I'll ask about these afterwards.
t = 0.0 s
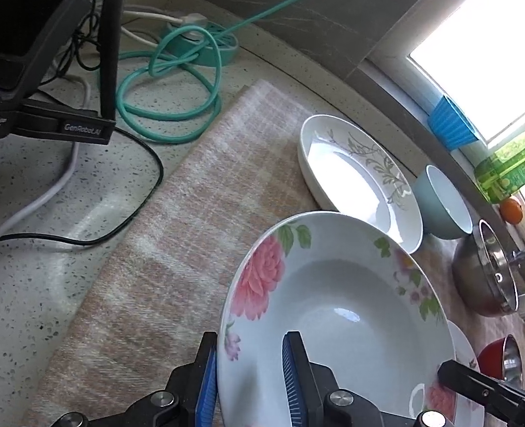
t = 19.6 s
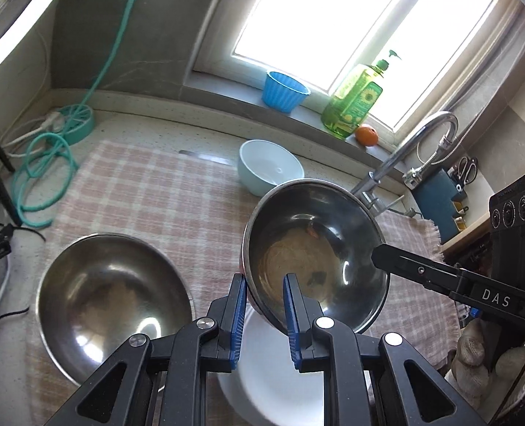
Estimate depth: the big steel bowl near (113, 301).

17.1 centimetres.

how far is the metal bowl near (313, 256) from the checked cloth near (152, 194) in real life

23.3 centimetres.

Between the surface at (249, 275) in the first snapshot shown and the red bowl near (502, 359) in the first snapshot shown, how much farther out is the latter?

13.0 centimetres.

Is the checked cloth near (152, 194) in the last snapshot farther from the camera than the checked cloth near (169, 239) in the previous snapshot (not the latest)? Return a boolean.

True

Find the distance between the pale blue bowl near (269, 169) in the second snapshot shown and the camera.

38.2 centimetres.

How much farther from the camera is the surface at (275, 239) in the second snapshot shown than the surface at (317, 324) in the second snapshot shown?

8.4 centimetres.

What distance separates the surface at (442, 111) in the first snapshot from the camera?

48.9 centimetres.

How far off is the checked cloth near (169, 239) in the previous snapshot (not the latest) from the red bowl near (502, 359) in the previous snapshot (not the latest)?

40.2 centimetres.

